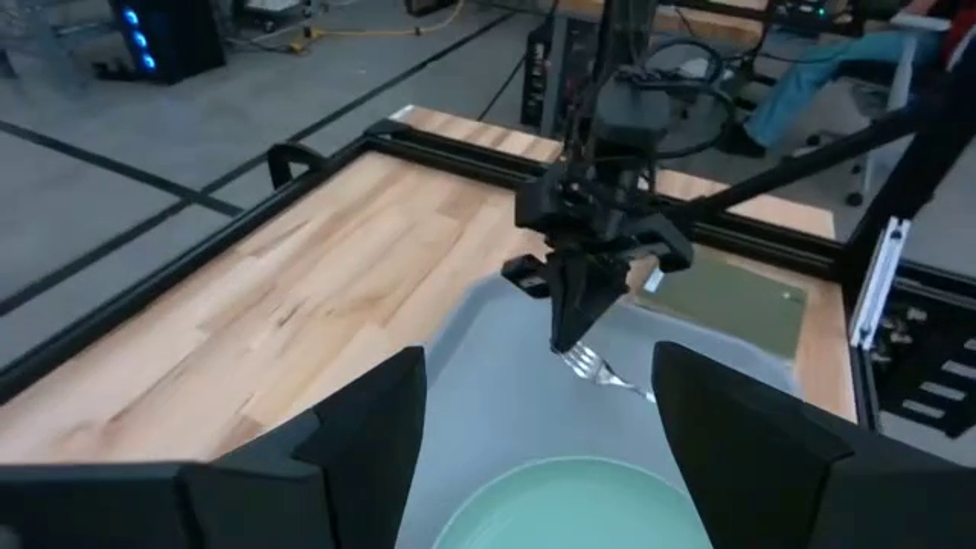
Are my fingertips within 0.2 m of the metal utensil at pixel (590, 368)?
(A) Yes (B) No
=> B
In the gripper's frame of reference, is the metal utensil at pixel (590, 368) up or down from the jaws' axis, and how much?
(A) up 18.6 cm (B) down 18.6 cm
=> B
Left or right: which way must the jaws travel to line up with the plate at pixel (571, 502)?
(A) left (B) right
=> B
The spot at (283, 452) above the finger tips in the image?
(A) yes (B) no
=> B
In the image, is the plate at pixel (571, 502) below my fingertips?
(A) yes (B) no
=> A
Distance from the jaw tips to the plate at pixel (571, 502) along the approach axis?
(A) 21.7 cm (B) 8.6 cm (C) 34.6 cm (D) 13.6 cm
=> A
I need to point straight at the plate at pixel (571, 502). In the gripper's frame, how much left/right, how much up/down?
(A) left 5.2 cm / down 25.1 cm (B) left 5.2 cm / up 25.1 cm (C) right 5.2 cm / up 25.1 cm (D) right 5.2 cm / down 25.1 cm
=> D
